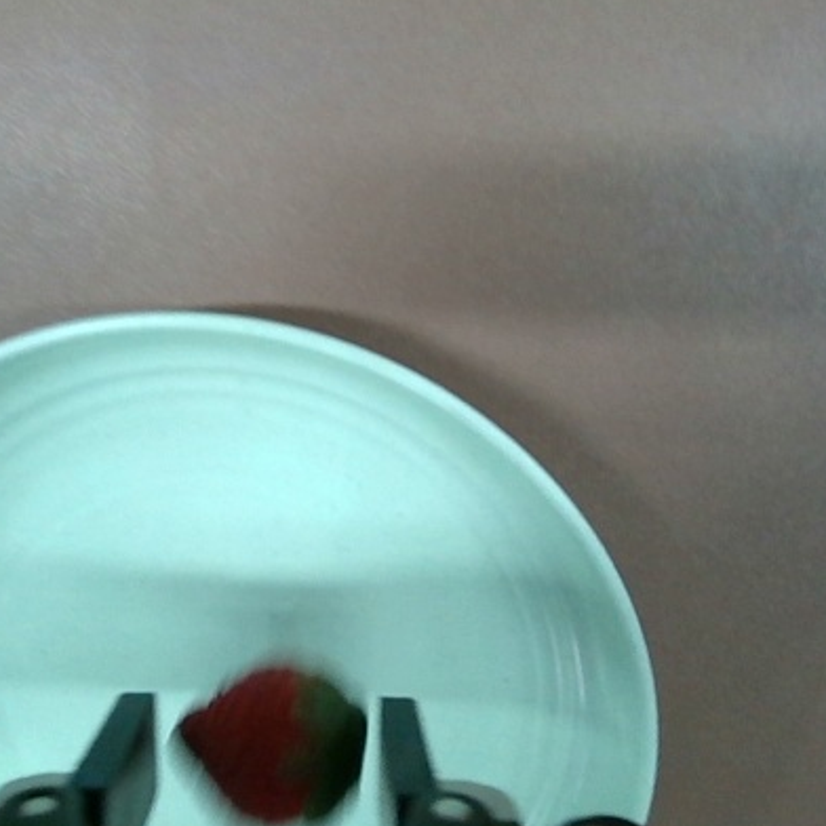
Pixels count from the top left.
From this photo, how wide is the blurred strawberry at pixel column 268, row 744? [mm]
~33 mm.
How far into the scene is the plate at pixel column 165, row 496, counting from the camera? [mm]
~187 mm.
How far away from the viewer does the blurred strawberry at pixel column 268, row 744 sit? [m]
~0.163 m.
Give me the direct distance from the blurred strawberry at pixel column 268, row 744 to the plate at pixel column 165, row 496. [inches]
~2.4 in.
